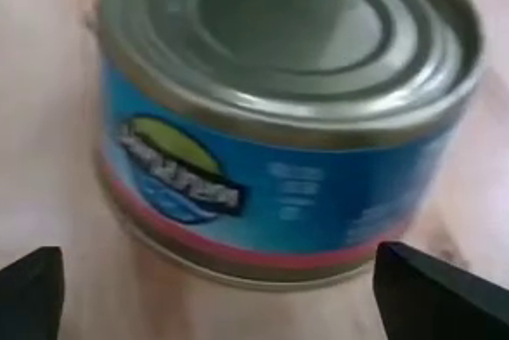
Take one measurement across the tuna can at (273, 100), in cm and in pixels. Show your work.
Real size ≈ 6.4 cm
Opposite edges: (103, 65), (445, 137)
Size in pixels = √((445 − 103)² + (137 − 65)²) = 349 px
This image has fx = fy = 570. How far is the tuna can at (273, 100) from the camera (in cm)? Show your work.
Depth = focal length × real size ÷ size in pixels = 570 × 6.4 ÷ 349 = 10.5 cm
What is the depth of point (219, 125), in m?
0.094
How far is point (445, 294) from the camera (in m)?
0.083
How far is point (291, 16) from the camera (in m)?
0.112
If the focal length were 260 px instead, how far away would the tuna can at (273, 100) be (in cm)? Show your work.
Depth = focal length × real size ÷ size in pixels = 260 × 6.4 ÷ 349 = 4.8 cm
